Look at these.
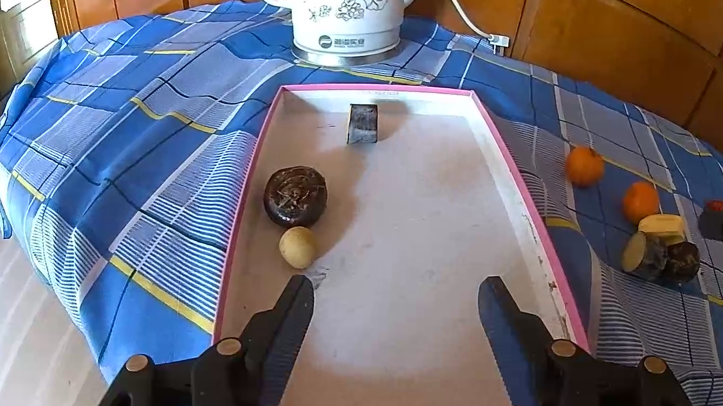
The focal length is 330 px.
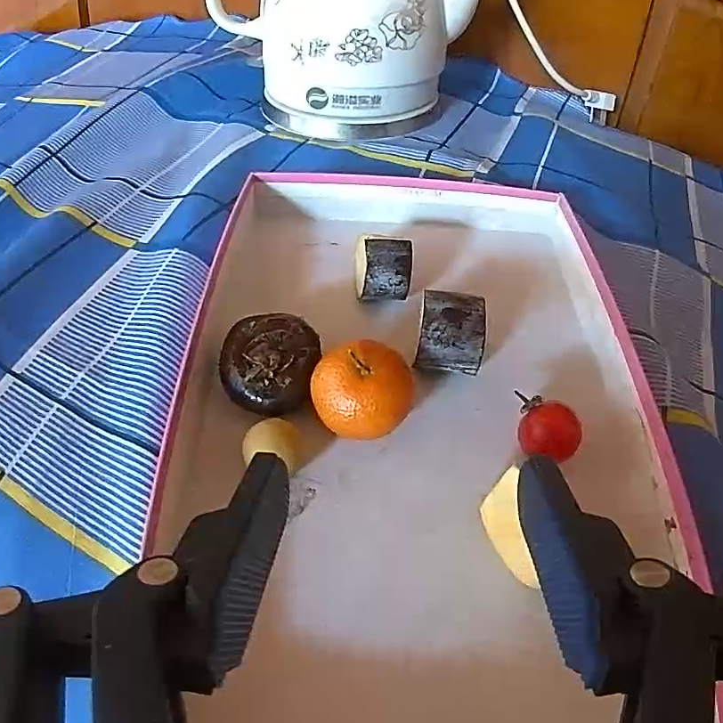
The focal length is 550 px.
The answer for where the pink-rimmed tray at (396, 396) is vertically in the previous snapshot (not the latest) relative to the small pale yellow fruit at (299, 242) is down.
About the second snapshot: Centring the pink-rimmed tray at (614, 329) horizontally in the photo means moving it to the left.
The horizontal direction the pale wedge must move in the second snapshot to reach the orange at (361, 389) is left.
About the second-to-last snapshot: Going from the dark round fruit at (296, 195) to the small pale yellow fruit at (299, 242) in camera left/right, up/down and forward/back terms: 0.3 in right, 1.0 in down and 0.8 in back.
